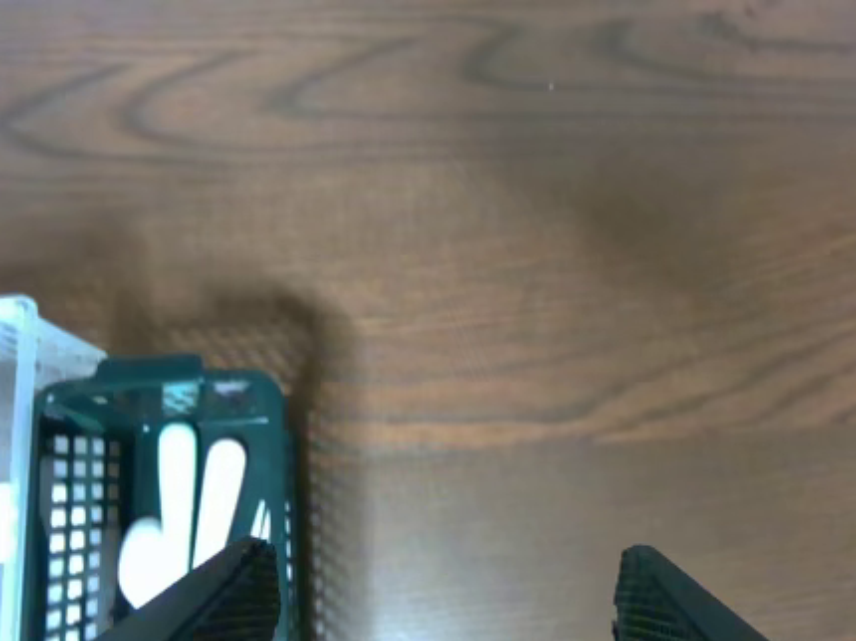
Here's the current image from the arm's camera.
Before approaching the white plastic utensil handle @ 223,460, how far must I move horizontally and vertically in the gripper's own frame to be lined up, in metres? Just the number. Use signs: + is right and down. [-0.131, 0.145]
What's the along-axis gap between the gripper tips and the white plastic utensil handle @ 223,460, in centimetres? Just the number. 25.0
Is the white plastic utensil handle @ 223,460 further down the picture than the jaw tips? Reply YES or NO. NO
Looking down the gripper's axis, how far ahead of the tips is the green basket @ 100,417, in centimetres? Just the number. 23.3
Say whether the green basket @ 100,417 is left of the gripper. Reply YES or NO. YES
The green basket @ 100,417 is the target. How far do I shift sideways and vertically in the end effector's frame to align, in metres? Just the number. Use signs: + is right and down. [-0.188, 0.105]
